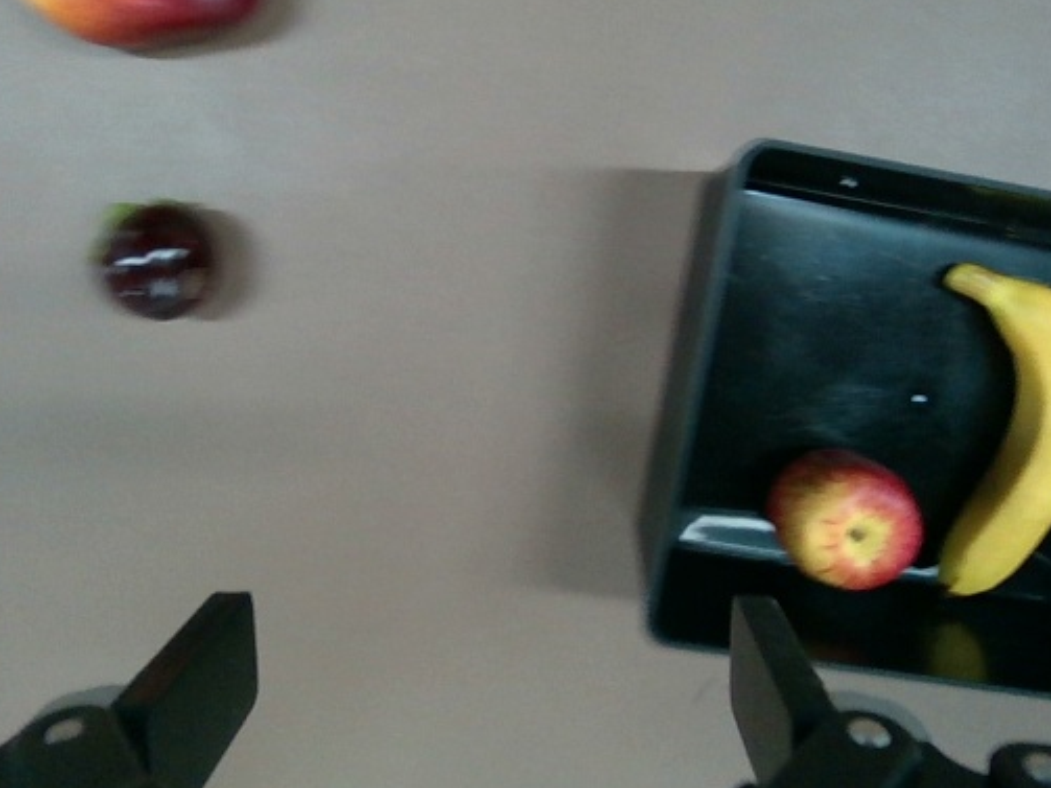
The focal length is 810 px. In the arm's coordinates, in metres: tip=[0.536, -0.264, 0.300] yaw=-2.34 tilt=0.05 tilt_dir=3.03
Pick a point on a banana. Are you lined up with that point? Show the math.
Banana: at (1031, 481)
Spot straight below the gripper: (511, 375)
Gap right in the picture ≈ 0.285 m
Gap up in the picture ≈ -0.058 m
Picture right, in the arm's axes = (cos(yaw), sin(yaw)) = (cos(-2.34), sin(-2.34)) = (-0.696, -0.718)
Picture up, in the arm's axes = (-sin(yaw), cos(yaw)) = (0.718, -0.696)
Move = gap right * picture right + gap up * picture up = 0.285 * (-0.696, -0.718) + (-0.058) * (0.718, -0.696) = (-0.240, -0.164) m
Goal = tip + move = (0.536, -0.264) + (-0.240, -0.164) = (0.296, -0.428) m
Length of the move = sqrt((-0.240)^2 + (-0.164)^2) = 0.291 m
Lined up (within 0.02 m)? 0.291 >= 0.02, so no
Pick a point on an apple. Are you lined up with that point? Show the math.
Apple: at (845, 517)
Spot straight below the gripper: (511, 375)
Gap right in the picture ≈ 0.171 m
Gap up in the picture ≈ -0.066 m
Picture right, in the arm's axes = (cos(yaw), sin(yaw)) = (cos(-2.34), sin(-2.34)) = (-0.696, -0.718)
Picture up, in the arm's axes = (-sin(yaw), cos(yaw)) = (0.718, -0.696)
Move = gap right * picture right + gap up * picture up = 0.171 * (-0.696, -0.718) + (-0.066) * (0.718, -0.696) = (-0.166, -0.077) m
Goal = tip + move = (0.536, -0.264) + (-0.166, -0.077) = (0.370, -0.341) m
Length of the move = sqrt((-0.166)^2 + (-0.077)^2) = 0.183 m
Lined up (within 0.02 m)? 0.183 >= 0.02, so no
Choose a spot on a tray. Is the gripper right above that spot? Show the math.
Tray: at (822, 333)
Spot straight below the gripper: (511, 375)
Gap right in the picture ≈ 0.180 m
Gap up in the picture ≈ 0.021 m
Picture right, in the arm's axes = (cos(yaw), sin(yaw)) = (cos(-2.34), sin(-2.34)) = (-0.696, -0.718)
Picture up, in the arm's axes = (-sin(yaw), cos(yaw)) = (0.718, -0.696)
Move = gap right * picture right + gap up * picture up = 0.180 * (-0.696, -0.718) + 0.021 * (0.718, -0.696) = (-0.110, -0.144) m
Goal = tip + move = (0.536, -0.264) + (-0.110, -0.144) = (0.426, -0.408) m
Length of the move = sqrt((-0.110)^2 + (-0.144)^2) = 0.181 m
Lined up (within 0.02 m)? 0.181 >= 0.02, so no
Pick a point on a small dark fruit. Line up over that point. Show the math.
Small dark fruit: at (157, 251)
Spot straight below the gripper: (511, 375)
Gap right in the picture ≈ -0.175 m
Gap up in the picture ≈ 0.076 m
Picture right, in the arm's axes = (cos(yaw), sin(yaw)) = (cos(-2.34), sin(-2.34)) = (-0.696, -0.718)
Picture up, in the arm's axes = (-sin(yaw), cos(yaw)) = (0.718, -0.696)
Move = gap right * picture right + gap up * picture up = -0.175 * (-0.696, -0.718) + 0.076 * (0.718, -0.696) = (0.176, 0.073) m
Goal = tip + move = (0.536, -0.264) + (0.176, 0.073) = (0.712, -0.191) m
Length of the move = sqrt(0.176^2 + 0.073^2) = 0.191 m
Lined up already (within 0.02 m)? 0.191 >= 0.02, so no
